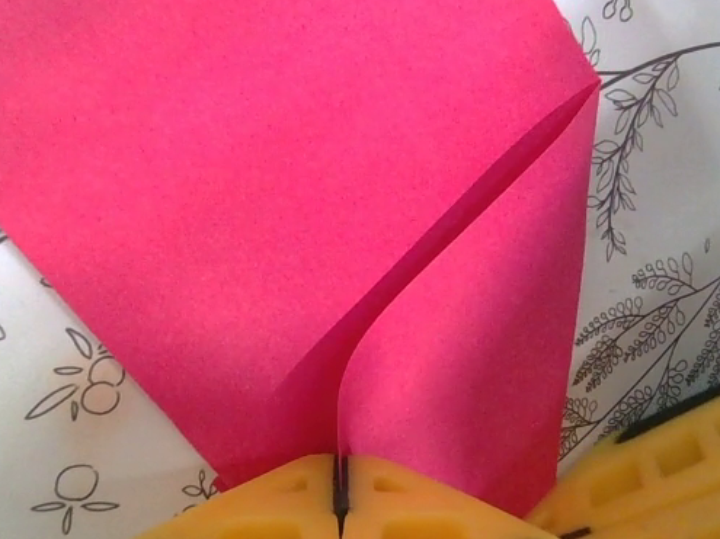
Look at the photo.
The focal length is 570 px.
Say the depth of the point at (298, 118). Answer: Roughly 3.5 inches.
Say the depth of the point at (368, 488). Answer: Roughly 3.1 inches.
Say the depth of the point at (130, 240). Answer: Roughly 3.2 inches.
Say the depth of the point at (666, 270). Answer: Roughly 4.8 inches.
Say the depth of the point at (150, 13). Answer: Roughly 3.1 inches.
